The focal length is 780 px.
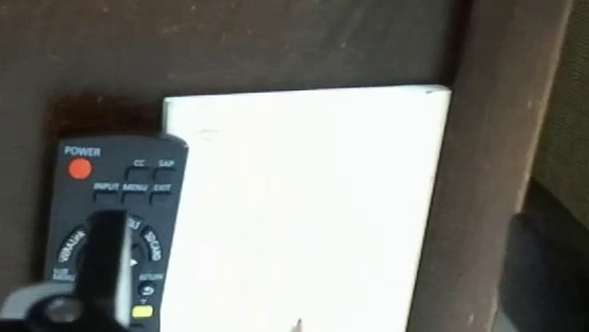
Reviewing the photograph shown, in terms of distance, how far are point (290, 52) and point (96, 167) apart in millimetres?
92

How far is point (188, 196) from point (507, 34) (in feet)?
0.47

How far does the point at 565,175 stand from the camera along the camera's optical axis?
2.394ft

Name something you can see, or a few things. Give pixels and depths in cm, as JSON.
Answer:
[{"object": "red power button", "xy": [81, 170], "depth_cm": 27.3}, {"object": "cream book", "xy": [302, 215], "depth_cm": 34.5}]

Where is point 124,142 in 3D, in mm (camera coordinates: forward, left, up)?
(276, 61, 9)

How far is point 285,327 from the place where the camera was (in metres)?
0.36

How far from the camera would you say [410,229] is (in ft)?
1.20

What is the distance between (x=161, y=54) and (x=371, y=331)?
17.5cm

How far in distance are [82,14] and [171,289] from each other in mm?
125

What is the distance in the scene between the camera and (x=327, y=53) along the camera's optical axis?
32.0cm

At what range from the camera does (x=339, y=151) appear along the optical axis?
339 millimetres

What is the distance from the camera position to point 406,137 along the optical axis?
1.137ft

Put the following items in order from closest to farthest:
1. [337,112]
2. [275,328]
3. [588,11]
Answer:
[337,112] < [275,328] < [588,11]

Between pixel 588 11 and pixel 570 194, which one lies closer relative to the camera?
pixel 588 11

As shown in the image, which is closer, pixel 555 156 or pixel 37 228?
pixel 37 228

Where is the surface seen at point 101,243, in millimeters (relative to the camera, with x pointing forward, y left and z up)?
(138, 35, -14)

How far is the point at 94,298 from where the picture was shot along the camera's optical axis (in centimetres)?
12.0

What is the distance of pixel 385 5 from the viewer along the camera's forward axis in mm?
321
